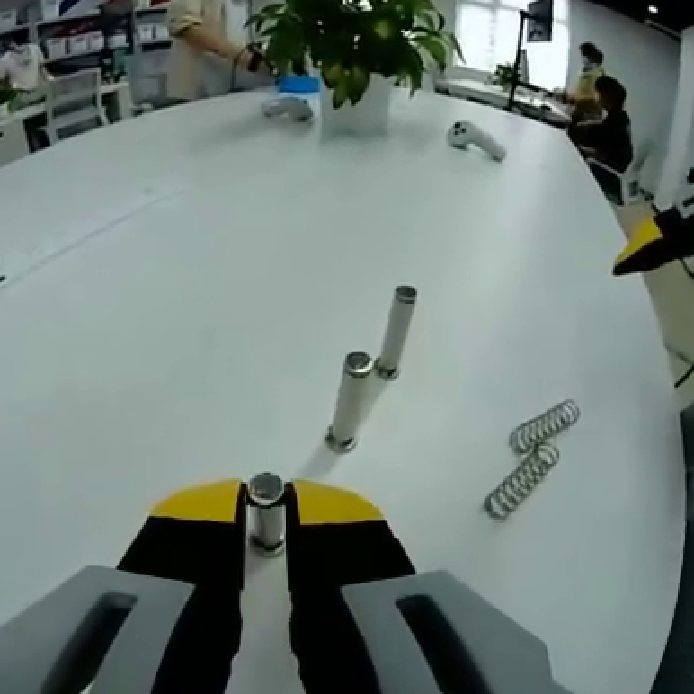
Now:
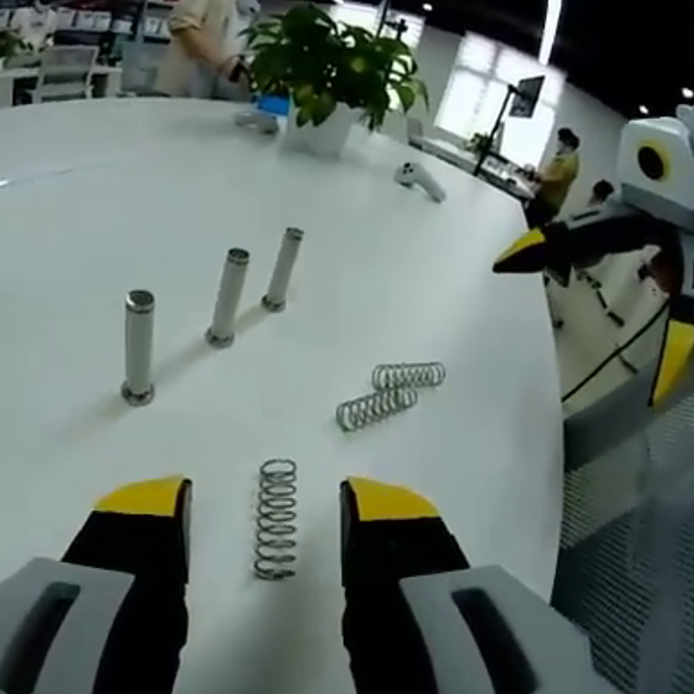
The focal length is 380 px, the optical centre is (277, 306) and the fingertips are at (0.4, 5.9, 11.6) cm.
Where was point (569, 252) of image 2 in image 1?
[682, 241]
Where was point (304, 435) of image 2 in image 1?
[451, 529]
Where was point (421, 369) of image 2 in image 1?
[555, 414]
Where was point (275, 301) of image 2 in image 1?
[389, 366]
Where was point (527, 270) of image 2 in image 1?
[645, 269]
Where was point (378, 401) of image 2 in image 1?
[524, 471]
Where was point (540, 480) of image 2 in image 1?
[663, 508]
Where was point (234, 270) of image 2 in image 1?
[355, 382]
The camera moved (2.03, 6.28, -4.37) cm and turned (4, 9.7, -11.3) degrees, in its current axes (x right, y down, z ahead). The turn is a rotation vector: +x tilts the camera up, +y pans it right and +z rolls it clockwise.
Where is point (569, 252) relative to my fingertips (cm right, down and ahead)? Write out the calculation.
In image 1: (682, 241)
Lens distortion: too large to triangulate
Depth by eye ≈ 22.3 cm
Right of the camera ≈ 22.1 cm
Down from the camera ≈ -4.1 cm
Offset = (right, down, depth) − fingertips = (22.1, -4.1, 22.3) − (0.4, 5.9, 11.6) = (21.7, -10.0, 10.7) cm
Between the fingers? no
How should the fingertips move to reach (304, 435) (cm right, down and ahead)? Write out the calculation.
In image 1: (451, 529)
Lens distortion: too large to triangulate
Depth by eye ≈ 18.2 cm
Right of the camera ≈ 1.4 cm
Down from the camera ≈ 6.5 cm
Offset = (right, down, depth) − fingertips = (1.4, 6.5, 18.2) − (0.4, 5.9, 11.6) = (1.0, 0.6, 6.6) cm
Between the fingers? no
